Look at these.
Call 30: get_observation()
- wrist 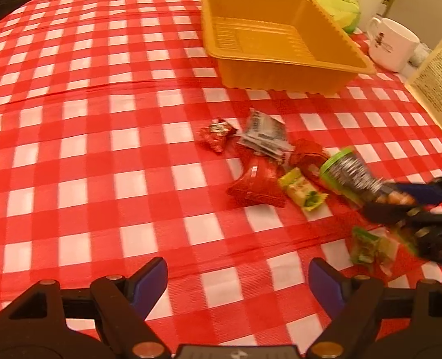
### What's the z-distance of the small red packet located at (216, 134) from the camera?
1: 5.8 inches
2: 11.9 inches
2: 11.9 inches

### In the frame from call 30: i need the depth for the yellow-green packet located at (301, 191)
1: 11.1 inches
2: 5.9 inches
1: 11.1 inches

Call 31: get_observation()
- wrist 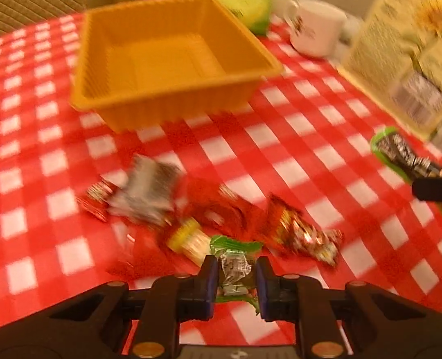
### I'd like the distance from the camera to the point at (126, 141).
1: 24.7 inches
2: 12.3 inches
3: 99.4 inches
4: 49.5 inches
2: 12.3 inches

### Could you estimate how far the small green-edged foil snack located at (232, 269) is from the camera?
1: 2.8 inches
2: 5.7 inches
2: 5.7 inches

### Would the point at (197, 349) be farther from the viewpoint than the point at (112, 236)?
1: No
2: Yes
1: No

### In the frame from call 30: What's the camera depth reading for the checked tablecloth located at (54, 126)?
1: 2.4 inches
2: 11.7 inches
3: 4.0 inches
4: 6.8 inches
2: 11.7 inches

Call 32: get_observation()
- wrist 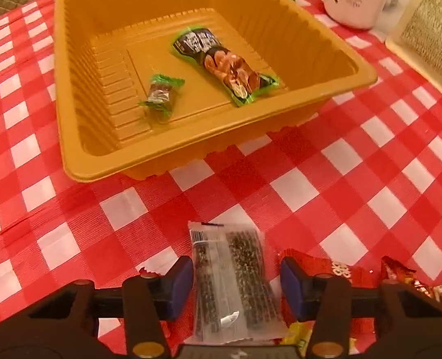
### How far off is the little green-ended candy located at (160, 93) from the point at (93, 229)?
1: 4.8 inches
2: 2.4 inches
1: 4.8 inches

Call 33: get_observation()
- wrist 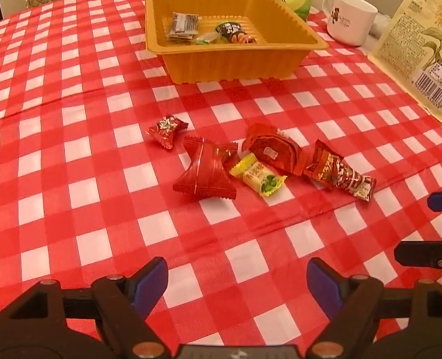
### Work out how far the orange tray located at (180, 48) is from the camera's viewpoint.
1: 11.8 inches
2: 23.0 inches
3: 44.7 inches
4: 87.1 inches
1: 11.8 inches

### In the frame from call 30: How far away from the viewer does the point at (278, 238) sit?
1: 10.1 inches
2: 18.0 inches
1: 10.1 inches

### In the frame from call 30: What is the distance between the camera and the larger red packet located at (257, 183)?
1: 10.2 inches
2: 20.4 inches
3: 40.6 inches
1: 10.2 inches

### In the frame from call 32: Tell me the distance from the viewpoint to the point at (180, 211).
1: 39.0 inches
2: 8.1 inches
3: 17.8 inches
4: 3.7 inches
2: 8.1 inches

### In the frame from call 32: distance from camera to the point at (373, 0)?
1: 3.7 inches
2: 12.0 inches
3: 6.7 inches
2: 12.0 inches

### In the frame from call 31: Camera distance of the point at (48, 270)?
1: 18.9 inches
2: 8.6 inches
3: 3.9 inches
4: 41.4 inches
2: 8.6 inches

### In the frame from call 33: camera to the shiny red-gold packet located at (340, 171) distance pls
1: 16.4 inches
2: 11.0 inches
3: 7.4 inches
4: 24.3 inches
2: 11.0 inches

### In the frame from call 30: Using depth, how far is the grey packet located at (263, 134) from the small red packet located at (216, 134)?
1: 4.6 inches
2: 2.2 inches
2: 2.2 inches

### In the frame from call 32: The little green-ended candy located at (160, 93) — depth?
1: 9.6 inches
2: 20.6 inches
1: 9.6 inches

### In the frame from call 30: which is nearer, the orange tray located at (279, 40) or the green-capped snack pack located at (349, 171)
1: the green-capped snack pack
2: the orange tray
1: the green-capped snack pack

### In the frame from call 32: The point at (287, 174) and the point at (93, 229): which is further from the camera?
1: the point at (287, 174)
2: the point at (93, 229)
1: the point at (287, 174)

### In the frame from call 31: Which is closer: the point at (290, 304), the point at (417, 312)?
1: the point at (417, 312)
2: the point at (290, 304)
1: the point at (417, 312)

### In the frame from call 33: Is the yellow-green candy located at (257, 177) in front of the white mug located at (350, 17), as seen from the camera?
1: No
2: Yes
2: Yes

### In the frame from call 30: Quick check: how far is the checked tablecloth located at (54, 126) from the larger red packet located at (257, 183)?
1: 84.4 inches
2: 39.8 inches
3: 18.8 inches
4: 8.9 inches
4: 8.9 inches

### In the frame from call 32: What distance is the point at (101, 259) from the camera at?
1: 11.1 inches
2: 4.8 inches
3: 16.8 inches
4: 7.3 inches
4: 7.3 inches

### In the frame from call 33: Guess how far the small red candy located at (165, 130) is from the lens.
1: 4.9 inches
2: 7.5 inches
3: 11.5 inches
3: 11.5 inches

